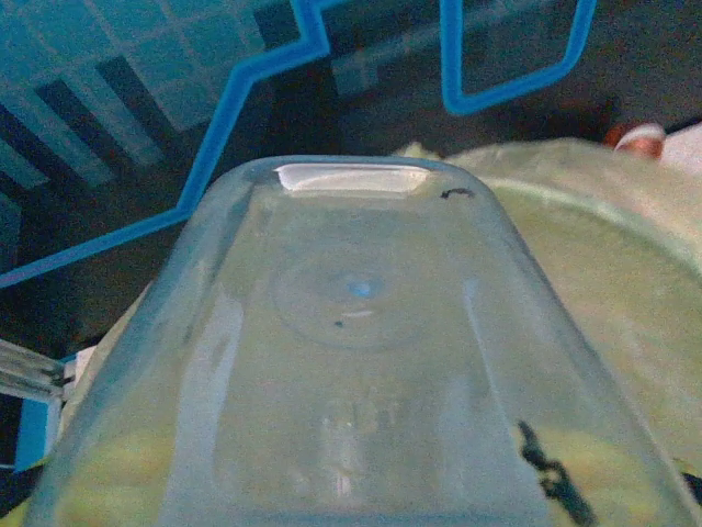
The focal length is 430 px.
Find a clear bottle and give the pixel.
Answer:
[351, 362]

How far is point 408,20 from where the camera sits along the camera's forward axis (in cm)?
31.0

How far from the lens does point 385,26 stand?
12.17 inches

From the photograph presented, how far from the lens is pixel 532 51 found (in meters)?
0.362

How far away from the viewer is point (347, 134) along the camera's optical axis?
1.243ft

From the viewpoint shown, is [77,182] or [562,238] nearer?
[562,238]

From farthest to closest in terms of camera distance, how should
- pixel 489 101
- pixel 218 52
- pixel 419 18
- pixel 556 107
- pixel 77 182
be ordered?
pixel 556 107 → pixel 489 101 → pixel 77 182 → pixel 419 18 → pixel 218 52

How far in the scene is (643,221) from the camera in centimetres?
14.9

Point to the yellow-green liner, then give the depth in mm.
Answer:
(614, 243), 159 mm

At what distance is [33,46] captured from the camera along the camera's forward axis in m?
0.256

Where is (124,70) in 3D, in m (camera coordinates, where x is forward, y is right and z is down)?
(0.282, -0.151, -0.128)

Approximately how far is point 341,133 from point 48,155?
0.228 m

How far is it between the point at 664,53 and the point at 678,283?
380 millimetres

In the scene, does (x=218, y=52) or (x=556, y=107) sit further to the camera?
(x=556, y=107)

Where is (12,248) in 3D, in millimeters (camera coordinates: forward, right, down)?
(375, -300, -13)

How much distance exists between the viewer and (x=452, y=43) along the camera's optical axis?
1.099ft

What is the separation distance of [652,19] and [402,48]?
9.14 inches

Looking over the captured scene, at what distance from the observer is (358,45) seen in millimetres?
315

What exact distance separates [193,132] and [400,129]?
0.180m
